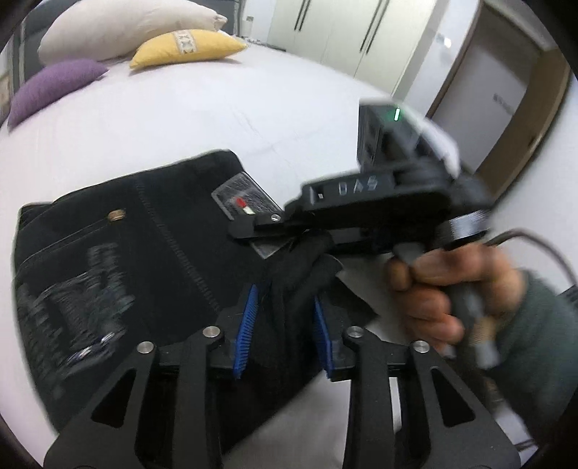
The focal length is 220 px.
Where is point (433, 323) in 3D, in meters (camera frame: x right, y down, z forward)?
(0.091, 0.053, 0.105)

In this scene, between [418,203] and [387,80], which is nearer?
[418,203]

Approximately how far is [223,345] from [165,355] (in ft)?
0.077

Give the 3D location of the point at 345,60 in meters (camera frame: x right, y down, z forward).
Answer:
(0.765, -2.185, 2.026)

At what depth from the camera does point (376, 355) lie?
0.064m

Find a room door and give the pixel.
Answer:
[498, 108]

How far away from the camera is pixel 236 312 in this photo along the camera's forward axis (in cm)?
9.2

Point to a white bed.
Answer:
(216,119)

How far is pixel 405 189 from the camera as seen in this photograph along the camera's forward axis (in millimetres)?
83

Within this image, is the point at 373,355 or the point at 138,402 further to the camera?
the point at 373,355

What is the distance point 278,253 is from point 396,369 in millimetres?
101

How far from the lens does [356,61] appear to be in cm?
198.5

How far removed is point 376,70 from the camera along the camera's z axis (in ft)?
6.543

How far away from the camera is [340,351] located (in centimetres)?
7.3

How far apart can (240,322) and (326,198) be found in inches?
2.71

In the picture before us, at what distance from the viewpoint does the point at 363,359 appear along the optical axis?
0.209ft

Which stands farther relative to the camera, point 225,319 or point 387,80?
point 387,80

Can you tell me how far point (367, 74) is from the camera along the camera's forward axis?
2.076 meters

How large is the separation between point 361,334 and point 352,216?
0.189ft
